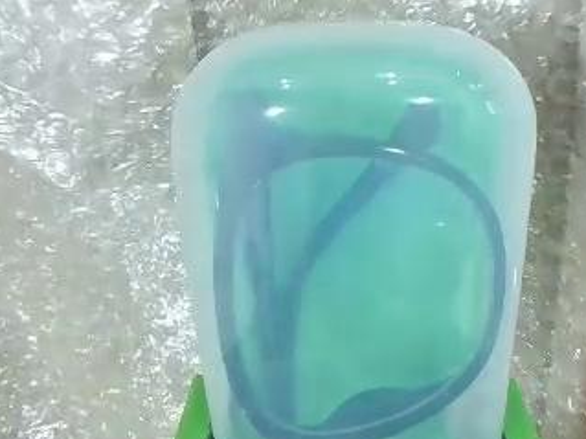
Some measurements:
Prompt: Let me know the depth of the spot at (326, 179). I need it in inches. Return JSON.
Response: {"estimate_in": 4.0}

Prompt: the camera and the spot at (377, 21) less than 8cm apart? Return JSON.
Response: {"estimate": false}

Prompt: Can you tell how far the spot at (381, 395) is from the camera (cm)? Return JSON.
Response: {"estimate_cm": 11.0}

